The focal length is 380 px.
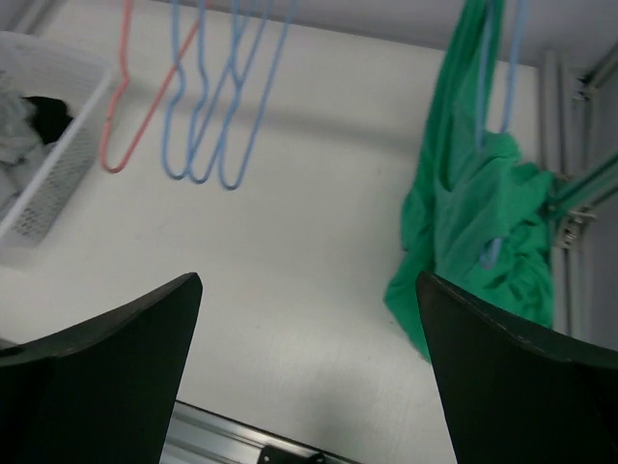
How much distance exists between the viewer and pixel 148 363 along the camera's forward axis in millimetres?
104

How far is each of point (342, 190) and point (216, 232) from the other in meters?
0.212

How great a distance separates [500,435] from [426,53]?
758 mm

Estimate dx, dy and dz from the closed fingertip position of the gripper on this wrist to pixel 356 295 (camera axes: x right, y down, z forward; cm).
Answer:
(7.0, 6.8, 40.4)

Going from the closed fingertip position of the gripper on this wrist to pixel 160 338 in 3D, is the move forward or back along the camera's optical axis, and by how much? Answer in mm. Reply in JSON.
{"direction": "back", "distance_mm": 37}

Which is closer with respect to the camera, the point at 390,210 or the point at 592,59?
the point at 390,210

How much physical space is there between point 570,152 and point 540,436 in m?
0.658

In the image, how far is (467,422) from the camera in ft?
0.340

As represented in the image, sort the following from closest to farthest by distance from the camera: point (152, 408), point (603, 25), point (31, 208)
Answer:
point (152, 408) < point (31, 208) < point (603, 25)

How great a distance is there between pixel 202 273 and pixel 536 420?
546 millimetres

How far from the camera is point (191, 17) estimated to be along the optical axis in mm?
770

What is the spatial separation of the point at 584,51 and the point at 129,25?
0.873 m

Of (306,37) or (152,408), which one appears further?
(306,37)

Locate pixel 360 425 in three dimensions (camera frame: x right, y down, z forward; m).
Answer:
(0.066, 0.248, 0.492)

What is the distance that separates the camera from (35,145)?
21.91 inches

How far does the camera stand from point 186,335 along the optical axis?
0.136m

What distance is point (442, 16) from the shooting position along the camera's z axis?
0.678 m

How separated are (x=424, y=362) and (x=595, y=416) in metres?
0.495

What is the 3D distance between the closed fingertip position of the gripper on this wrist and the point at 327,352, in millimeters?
405

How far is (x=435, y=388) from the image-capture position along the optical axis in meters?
0.504

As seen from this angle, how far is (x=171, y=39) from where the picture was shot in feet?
2.470

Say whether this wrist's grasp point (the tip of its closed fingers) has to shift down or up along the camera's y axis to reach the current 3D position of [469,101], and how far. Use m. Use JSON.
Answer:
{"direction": "up", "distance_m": 0.135}

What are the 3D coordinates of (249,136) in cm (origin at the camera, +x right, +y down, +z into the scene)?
(-10.6, -17.5, 65.9)

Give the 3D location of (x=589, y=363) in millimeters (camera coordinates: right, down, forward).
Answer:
(48, 22, 64)

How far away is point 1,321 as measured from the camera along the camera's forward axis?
0.563 m

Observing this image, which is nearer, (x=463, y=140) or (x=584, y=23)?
(x=463, y=140)

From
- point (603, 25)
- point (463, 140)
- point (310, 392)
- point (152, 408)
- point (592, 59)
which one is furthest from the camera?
point (592, 59)
